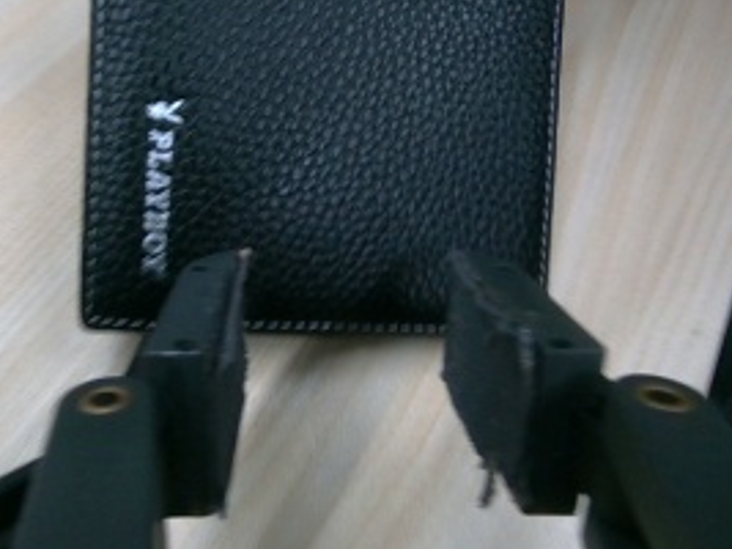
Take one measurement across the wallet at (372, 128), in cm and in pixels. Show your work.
Physical size ~ 10.5 cm
Opposite edges: (90, 121), (556, 133)
Size in pixels = sqrt((556 - 90)**2 + (133 - 121)**2) = 466 px
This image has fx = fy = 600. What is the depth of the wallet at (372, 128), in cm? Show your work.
Distance from the camera = focal length * physical size / size in pixels = 600 * 10.5 / 466 = 13.5 cm
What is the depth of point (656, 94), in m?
0.182
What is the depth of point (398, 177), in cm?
13.2
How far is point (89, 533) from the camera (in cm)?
5.0
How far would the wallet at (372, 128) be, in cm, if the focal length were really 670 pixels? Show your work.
Distance from the camera = focal length * physical size / size in pixels = 670 * 10.5 / 466 = 15.1 cm
